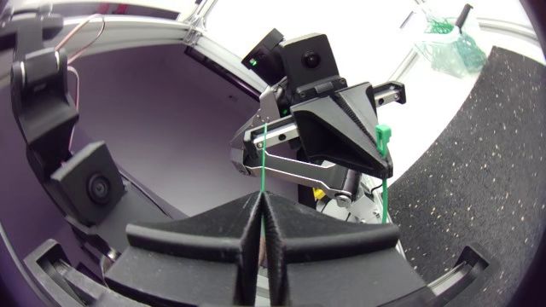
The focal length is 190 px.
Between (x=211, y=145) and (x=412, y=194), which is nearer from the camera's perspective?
(x=412, y=194)

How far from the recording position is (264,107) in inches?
10.30

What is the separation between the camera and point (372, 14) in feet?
1.764

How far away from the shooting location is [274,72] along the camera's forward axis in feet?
0.724

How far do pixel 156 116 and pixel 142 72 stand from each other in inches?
31.77

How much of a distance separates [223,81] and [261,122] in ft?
8.552

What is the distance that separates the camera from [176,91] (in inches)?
84.83

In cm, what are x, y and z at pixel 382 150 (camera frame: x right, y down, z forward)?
(6.0, 0.3, 8.6)

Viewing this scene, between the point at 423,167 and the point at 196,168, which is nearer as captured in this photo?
the point at 423,167

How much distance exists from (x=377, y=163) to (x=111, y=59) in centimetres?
267.3

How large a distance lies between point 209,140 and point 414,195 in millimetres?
1884

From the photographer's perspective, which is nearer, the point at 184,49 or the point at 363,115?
the point at 363,115

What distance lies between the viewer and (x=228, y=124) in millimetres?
2441

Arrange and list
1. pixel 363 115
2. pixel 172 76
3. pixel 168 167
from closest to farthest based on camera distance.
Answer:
pixel 363 115 < pixel 168 167 < pixel 172 76

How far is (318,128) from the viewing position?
0.142 m

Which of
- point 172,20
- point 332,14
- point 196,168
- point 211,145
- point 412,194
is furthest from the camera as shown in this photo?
point 211,145

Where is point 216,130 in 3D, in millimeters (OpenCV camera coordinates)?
(-560, -159, 2182)

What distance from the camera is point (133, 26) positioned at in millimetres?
321

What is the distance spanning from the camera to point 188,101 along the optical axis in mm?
2176

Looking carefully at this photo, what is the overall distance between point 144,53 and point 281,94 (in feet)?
9.304

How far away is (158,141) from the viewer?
1.486 metres

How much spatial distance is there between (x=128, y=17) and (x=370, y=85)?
1.657 feet

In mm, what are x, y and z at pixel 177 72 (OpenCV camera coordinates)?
(-1279, -1033, 2485)
